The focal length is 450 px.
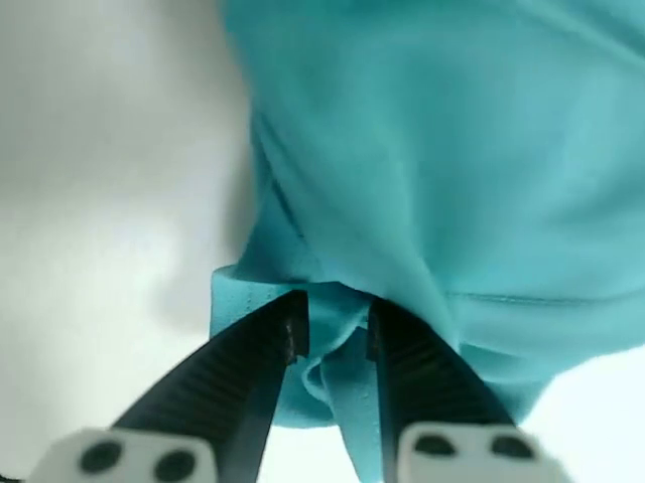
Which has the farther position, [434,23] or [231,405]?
[434,23]

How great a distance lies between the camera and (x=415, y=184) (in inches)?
5.60

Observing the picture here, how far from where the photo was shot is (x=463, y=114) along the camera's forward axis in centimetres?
13.5

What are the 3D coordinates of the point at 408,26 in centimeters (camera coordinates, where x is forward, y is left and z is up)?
(12.5, -2.1, 5.9)

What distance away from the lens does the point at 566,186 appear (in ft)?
0.455

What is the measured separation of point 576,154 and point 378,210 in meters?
0.061

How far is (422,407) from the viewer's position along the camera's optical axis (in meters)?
0.088

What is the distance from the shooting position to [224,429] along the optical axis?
8.1cm

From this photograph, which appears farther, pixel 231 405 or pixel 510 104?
pixel 510 104

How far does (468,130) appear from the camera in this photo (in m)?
0.137

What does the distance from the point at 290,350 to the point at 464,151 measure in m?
0.078

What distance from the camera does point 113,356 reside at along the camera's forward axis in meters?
0.177

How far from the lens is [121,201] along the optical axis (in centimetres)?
15.2

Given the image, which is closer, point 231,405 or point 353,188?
point 231,405

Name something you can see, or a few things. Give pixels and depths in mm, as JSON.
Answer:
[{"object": "white table", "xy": [101, 201], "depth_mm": 152}, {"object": "teal shirt", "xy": [453, 150], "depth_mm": 139}]

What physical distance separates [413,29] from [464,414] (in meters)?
0.099

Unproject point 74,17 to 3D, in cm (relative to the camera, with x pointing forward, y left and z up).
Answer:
(12.8, 7.3, 6.4)

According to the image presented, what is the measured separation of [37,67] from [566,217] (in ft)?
0.542
